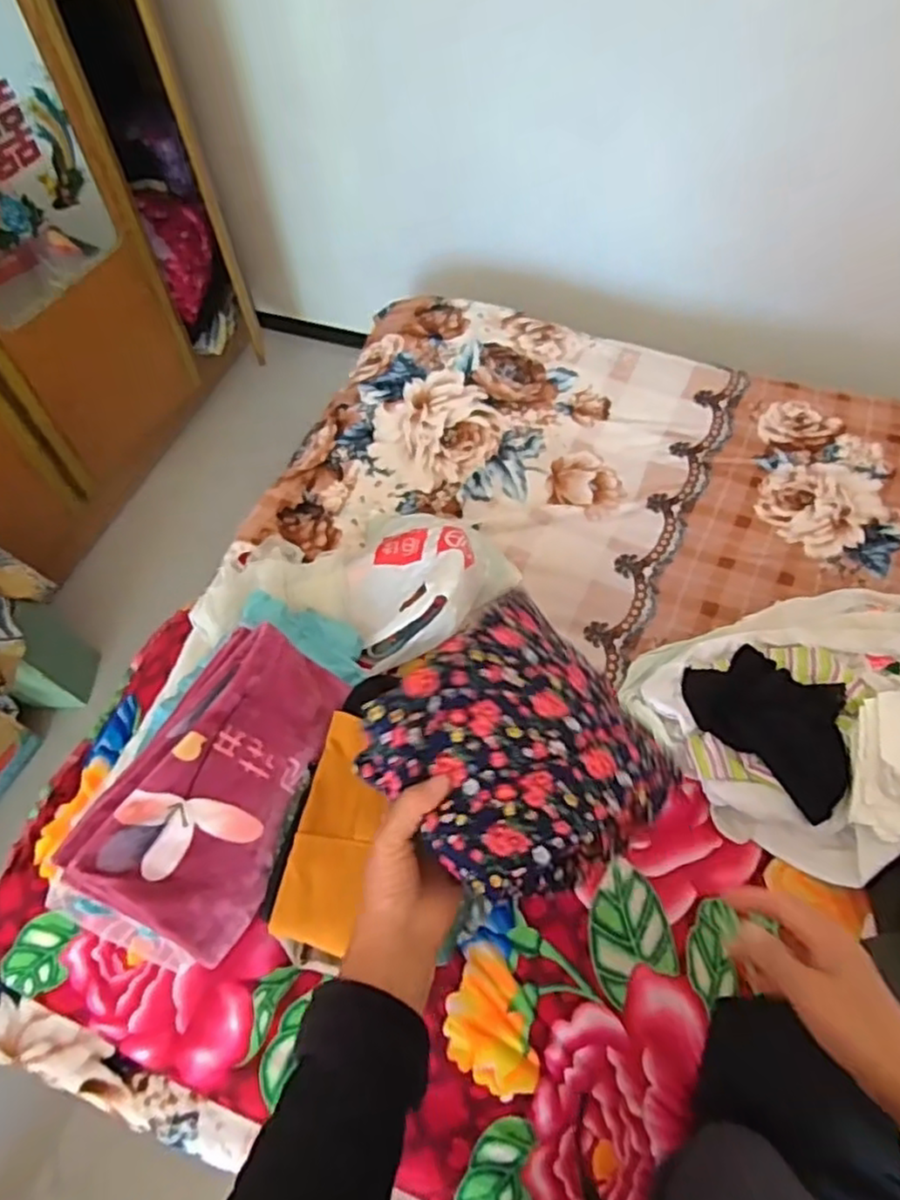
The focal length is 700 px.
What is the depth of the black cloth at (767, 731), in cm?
92.5
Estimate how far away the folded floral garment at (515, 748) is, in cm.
50.0
